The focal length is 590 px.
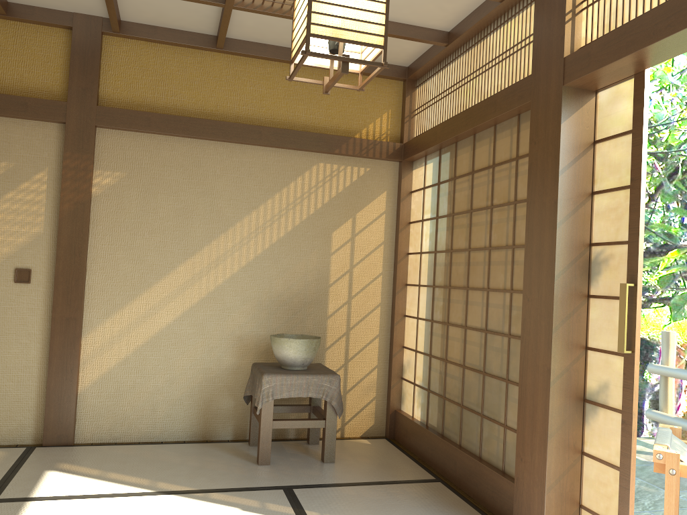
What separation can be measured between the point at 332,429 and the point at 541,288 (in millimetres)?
1815

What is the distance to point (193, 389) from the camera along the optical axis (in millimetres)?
4387

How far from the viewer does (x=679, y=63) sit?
316 inches

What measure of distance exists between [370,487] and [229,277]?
184cm

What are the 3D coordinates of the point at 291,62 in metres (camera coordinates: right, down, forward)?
(-0.15, -0.57, 1.72)

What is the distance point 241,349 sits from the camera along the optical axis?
4.49m

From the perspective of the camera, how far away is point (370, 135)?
4.81 metres

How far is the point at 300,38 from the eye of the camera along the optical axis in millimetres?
1619

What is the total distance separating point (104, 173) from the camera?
4.24m

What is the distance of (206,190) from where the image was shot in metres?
4.44

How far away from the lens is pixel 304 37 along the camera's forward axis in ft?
5.11

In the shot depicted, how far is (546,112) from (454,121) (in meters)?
1.05

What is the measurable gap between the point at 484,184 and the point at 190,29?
95.0 inches

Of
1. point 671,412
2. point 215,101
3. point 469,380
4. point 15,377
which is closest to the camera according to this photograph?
point 469,380

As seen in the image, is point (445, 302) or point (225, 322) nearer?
point (445, 302)

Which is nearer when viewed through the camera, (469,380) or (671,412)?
(469,380)

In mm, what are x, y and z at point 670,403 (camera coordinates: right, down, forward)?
(3065, 1368, 5576)

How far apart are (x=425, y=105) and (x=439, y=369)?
2.03 meters

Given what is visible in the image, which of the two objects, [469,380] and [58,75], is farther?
[58,75]

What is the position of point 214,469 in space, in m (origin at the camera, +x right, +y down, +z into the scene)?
(-0.81, 1.33, 3.75)

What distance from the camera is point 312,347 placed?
4.08 metres

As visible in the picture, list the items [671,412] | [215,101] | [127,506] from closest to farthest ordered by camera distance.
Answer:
[127,506], [215,101], [671,412]

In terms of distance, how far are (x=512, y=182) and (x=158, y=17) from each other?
2.68 meters
